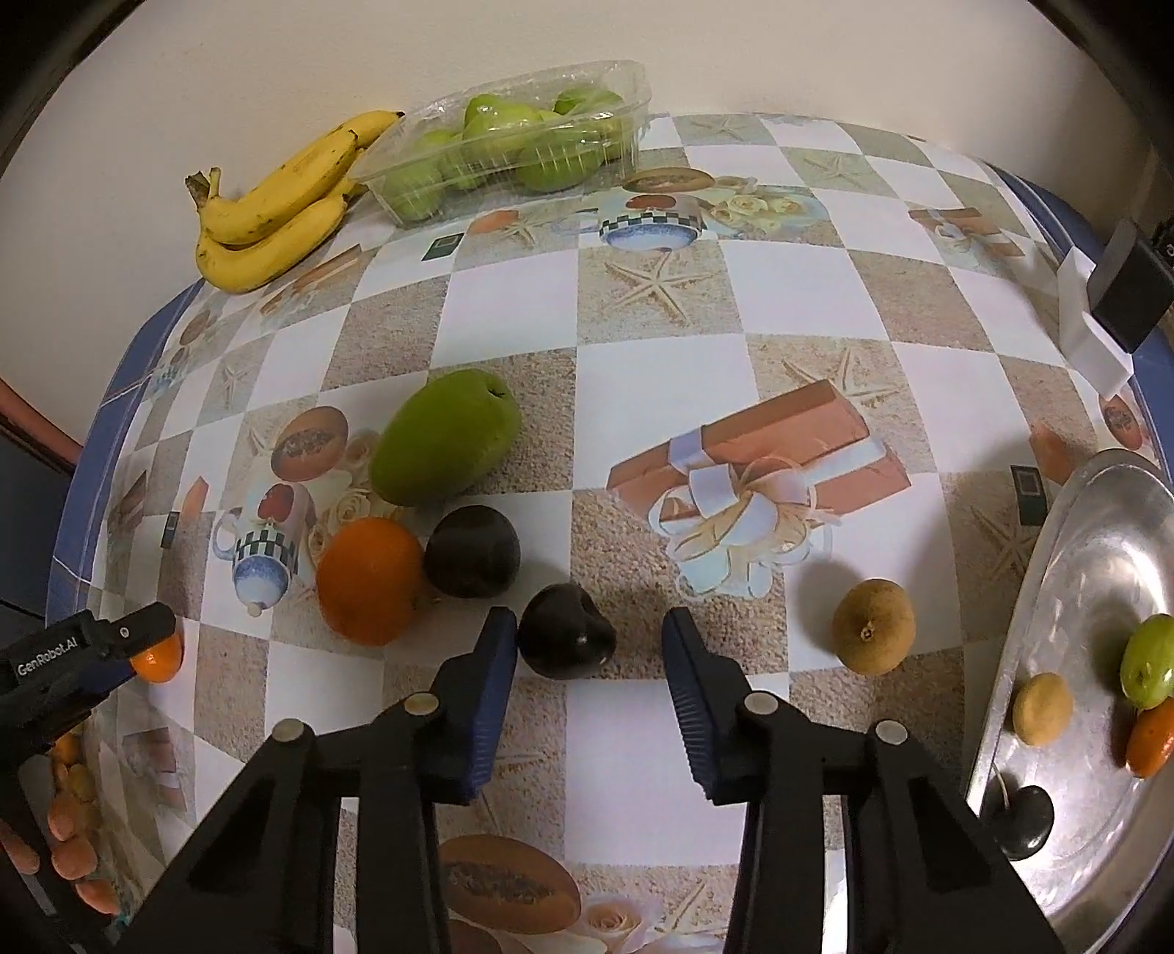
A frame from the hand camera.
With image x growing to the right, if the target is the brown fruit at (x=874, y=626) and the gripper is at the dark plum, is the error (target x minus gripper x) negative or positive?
positive

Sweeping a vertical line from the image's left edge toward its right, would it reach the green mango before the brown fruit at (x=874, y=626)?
yes

